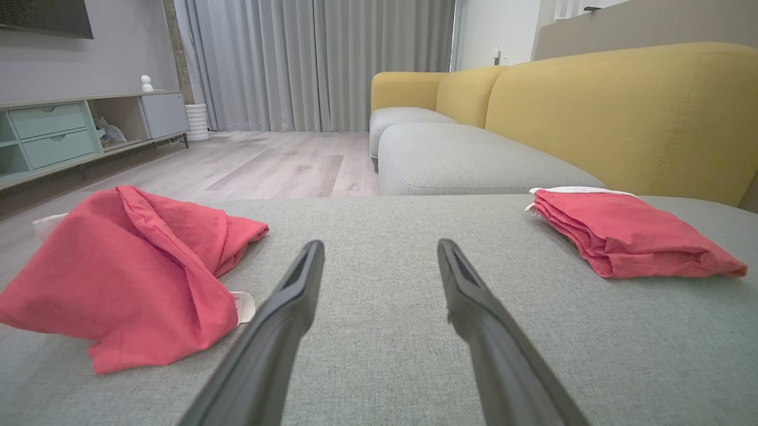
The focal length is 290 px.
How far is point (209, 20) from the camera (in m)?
3.04
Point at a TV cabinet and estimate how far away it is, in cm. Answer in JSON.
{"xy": [64, 130], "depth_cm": 148.9}
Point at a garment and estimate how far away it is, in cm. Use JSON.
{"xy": [131, 266], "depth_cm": 20.5}
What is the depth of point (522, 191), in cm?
70.5
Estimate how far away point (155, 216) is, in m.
0.24
